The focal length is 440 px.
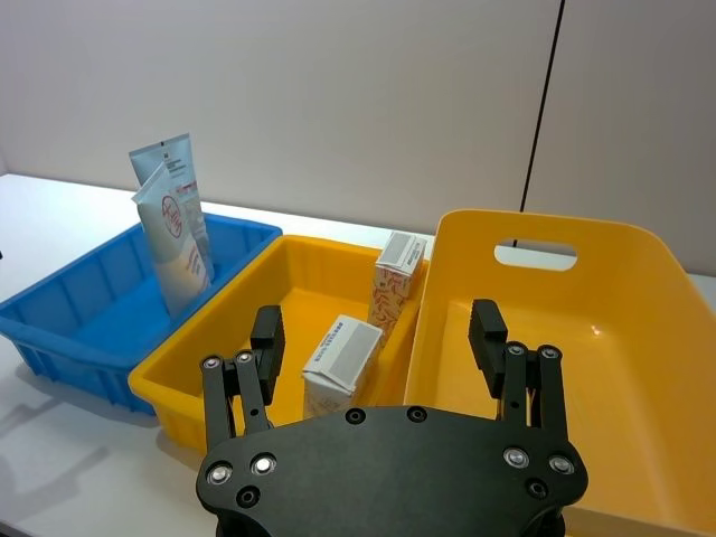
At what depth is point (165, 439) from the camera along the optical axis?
35.2 cm

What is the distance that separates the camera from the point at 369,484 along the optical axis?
0.339 feet

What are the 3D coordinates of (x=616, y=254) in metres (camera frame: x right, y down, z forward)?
(0.241, -0.011, 0.410)

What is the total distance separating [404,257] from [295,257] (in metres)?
0.144

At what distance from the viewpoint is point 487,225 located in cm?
42.2

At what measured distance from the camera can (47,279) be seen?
420 millimetres

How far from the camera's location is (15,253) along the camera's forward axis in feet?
1.940

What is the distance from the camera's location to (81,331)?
0.451m

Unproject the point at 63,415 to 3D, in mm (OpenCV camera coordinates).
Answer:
(-253, 127, 370)

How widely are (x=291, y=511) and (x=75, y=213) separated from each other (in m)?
0.752

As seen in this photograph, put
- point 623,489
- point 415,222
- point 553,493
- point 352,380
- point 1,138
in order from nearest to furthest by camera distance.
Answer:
point 553,493 → point 352,380 → point 623,489 → point 415,222 → point 1,138

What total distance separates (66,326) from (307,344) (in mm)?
243

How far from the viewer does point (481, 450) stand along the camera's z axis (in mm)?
109

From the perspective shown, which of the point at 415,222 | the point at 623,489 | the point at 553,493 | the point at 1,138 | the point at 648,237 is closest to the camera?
the point at 553,493

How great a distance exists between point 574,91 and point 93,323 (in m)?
0.570

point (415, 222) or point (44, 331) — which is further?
point (415, 222)

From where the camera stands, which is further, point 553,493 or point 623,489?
point 623,489

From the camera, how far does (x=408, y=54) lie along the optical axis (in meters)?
0.500

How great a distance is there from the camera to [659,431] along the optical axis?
33.5cm

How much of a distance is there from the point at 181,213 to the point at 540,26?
40.5 cm

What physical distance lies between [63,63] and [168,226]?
476mm

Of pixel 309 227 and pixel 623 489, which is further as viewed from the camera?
pixel 309 227

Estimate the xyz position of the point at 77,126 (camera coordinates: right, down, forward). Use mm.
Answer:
(-469, -232, 723)
